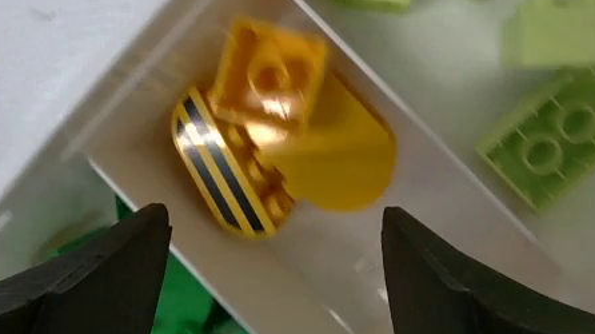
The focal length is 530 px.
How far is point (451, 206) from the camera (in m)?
0.22
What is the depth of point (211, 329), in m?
0.20
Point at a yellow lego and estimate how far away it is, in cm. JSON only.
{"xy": [271, 74], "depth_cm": 16.9}
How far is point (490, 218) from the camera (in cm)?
21.2
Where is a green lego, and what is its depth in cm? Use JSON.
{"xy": [567, 127], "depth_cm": 18.3}
